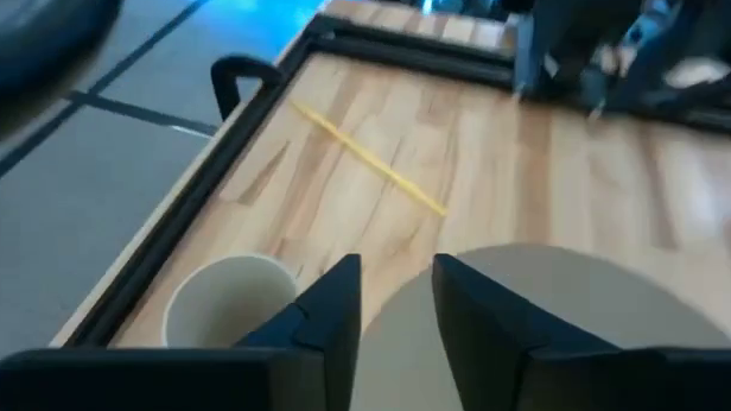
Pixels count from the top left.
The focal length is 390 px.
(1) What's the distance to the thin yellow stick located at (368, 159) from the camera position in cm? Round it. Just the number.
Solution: 46
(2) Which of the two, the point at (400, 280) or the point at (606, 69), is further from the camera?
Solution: point at (606, 69)
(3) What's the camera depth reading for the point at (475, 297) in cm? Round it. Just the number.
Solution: 8
